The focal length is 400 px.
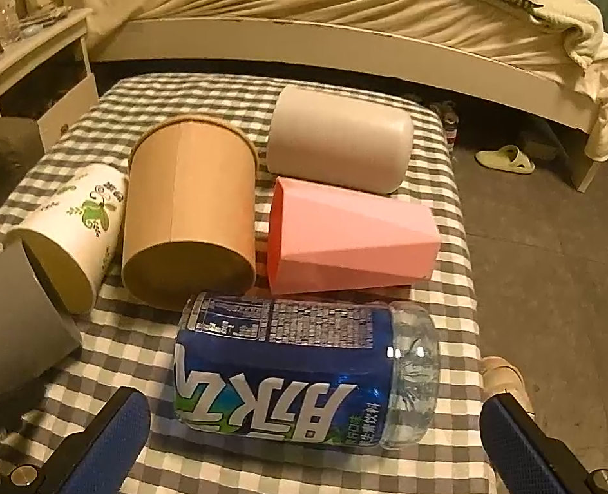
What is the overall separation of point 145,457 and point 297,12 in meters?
1.149

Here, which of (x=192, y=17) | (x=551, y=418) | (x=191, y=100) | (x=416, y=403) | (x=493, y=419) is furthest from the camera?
(x=192, y=17)

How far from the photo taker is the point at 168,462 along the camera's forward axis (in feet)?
0.562

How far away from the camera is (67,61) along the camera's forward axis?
102.0 cm

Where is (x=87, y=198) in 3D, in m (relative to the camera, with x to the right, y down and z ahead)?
(-0.130, -0.031, 0.213)

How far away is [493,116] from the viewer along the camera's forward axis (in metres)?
1.399

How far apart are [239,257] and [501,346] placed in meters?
0.820

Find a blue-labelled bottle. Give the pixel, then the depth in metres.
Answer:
[304,374], 0.145 metres

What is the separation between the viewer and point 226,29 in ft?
3.411

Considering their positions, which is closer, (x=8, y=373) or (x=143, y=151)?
(x=8, y=373)

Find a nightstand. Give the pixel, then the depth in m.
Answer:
(15, 65), 0.710 m

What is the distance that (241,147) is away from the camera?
0.231 metres

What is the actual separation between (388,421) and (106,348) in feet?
0.542

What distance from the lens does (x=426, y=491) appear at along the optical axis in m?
0.169

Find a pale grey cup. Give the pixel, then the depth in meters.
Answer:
[337,139], 0.271 meters

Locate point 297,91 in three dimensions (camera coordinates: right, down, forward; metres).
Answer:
(-0.005, -0.118, 0.284)

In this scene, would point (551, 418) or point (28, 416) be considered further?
point (551, 418)

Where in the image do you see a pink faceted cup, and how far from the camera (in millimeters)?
(350, 239), 209 millimeters

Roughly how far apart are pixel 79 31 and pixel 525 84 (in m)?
1.372

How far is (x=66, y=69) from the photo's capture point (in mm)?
1037

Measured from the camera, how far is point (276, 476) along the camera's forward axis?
6.78 inches

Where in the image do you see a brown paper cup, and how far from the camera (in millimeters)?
[189, 213], 186 millimeters
